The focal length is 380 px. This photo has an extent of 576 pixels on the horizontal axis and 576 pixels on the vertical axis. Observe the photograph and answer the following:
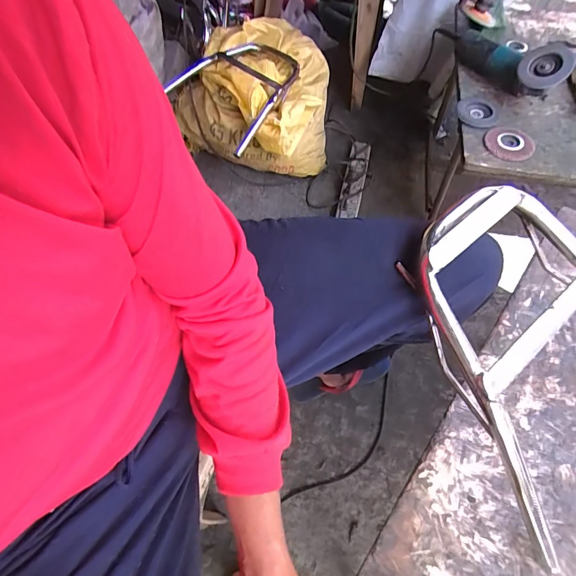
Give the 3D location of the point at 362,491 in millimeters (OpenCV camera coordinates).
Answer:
(163, 445, 842)

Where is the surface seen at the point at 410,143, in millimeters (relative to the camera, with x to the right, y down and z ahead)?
(429, -508, 1346)

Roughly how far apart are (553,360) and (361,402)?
461mm

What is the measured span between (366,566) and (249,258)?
37.4cm

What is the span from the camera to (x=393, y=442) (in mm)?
874

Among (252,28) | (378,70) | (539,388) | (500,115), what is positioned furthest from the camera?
(378,70)

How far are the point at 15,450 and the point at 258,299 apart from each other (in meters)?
0.205

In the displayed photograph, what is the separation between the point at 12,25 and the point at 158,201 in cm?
10.5

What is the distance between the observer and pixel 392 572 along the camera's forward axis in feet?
1.413

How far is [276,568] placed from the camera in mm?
302

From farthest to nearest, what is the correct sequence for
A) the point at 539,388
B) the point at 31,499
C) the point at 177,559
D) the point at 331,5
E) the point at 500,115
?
the point at 331,5
the point at 500,115
the point at 539,388
the point at 177,559
the point at 31,499

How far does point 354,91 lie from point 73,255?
1.382 m

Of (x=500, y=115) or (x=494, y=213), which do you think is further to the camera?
(x=500, y=115)

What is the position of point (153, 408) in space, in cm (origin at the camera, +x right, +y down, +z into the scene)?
(-12.6, 11.2, 35.8)

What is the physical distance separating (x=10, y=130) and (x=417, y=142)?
1.375 metres

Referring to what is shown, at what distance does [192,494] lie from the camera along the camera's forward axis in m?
0.405

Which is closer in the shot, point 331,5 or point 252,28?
point 252,28

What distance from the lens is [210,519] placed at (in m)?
0.802

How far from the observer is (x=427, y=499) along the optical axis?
0.467m

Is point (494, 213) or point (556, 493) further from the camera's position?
point (556, 493)

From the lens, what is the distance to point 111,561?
1.091 feet

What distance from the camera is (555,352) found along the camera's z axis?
1.814 ft

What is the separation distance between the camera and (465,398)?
422 mm
